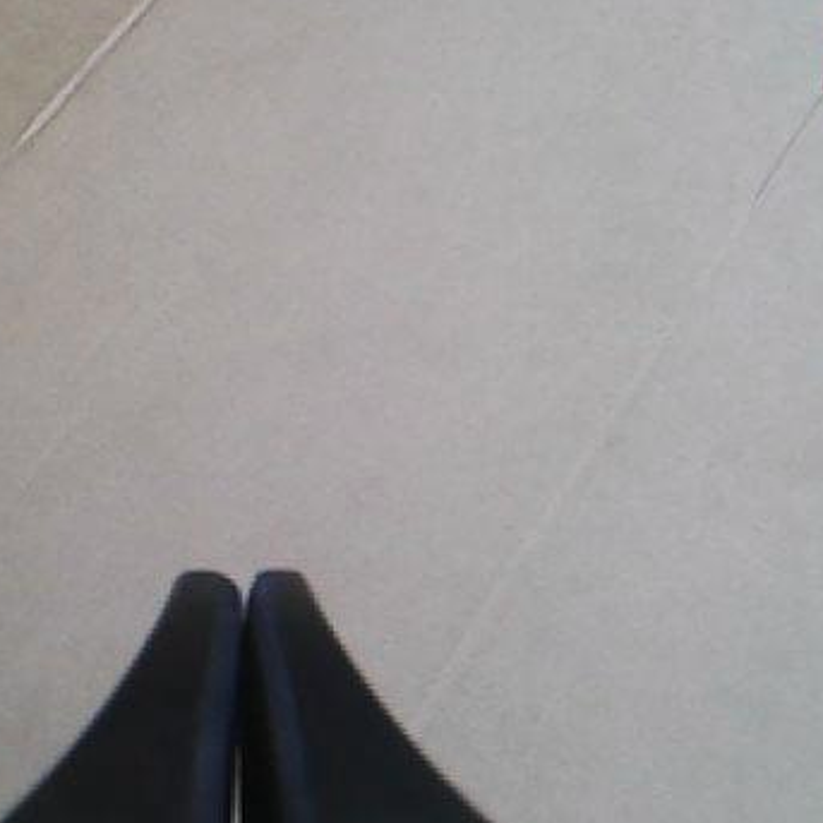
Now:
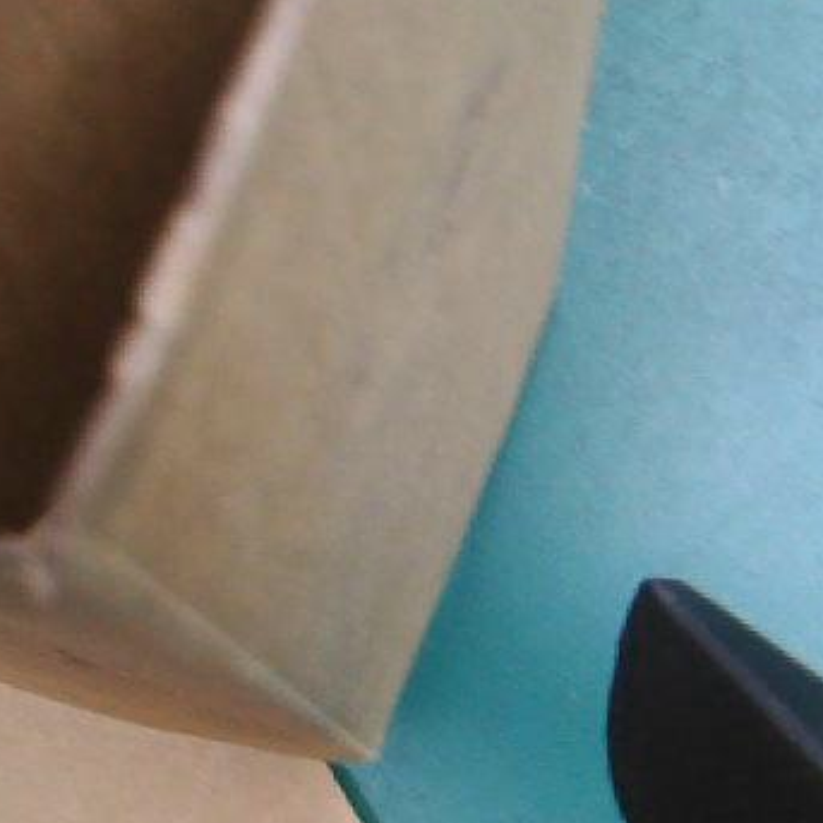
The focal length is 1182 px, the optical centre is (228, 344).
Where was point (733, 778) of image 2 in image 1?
on the gripper
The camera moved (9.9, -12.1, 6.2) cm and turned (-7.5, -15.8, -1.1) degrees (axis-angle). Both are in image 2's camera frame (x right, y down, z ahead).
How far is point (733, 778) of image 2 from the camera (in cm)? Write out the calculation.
In image 1: it moves with the camera, so can't triangulate
Depth ≈ 9.7 cm
